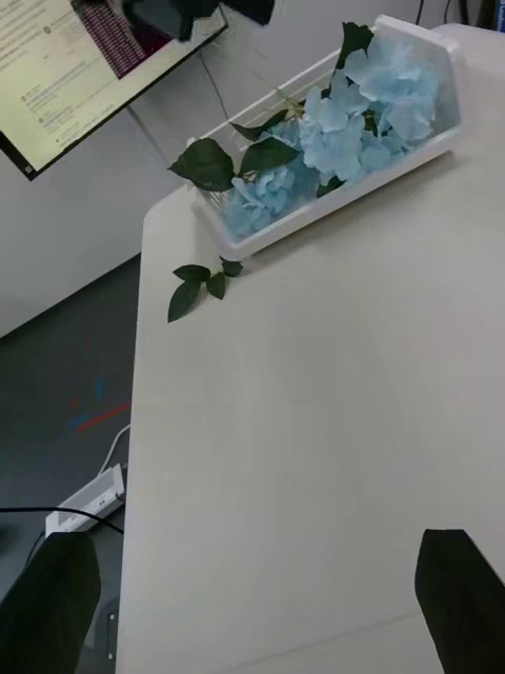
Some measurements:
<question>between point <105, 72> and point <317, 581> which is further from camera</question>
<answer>Point <105, 72>.</answer>
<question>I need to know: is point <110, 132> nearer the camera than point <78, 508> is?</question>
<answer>Nope.</answer>
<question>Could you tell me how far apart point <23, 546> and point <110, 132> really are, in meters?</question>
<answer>1.96 meters.</answer>
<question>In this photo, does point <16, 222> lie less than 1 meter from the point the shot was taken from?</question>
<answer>Nope.</answer>
